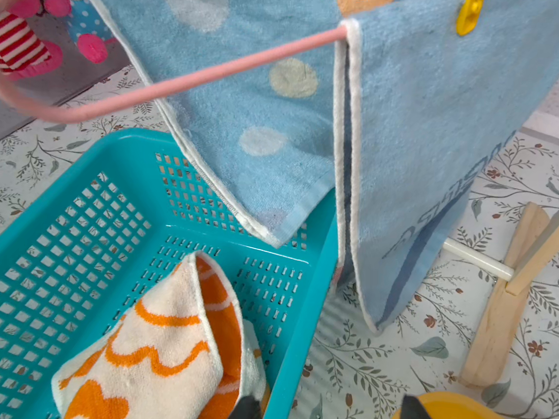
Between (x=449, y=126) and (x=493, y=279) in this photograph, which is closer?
(x=449, y=126)

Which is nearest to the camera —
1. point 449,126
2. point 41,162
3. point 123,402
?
point 449,126

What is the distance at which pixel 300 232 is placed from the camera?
1.130 ft

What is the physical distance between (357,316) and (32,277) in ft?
0.94

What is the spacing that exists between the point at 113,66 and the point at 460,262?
27.52 inches

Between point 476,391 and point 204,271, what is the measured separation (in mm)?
263

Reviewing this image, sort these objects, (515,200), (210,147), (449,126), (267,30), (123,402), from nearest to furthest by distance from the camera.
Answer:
(449,126), (123,402), (267,30), (210,147), (515,200)

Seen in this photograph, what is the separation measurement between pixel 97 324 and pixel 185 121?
21.0cm

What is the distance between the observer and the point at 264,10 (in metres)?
0.26

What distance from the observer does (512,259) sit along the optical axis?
12.43 inches

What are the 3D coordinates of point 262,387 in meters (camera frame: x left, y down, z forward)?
(0.012, 0.137, 0.270)

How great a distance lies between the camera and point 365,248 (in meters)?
0.20

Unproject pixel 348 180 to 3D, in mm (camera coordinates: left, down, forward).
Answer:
(-37, -14, 168)

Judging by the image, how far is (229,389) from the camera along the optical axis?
0.25 m

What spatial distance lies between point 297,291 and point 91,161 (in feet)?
0.76

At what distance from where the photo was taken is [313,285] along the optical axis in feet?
0.76

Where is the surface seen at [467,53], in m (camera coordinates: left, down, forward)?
(-0.092, -0.071, 0.154)

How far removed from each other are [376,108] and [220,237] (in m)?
0.28

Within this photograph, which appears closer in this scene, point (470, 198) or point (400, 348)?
point (400, 348)

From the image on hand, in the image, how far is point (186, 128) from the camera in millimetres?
292

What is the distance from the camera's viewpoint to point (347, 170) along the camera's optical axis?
0.17 meters

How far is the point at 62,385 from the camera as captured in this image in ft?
0.97
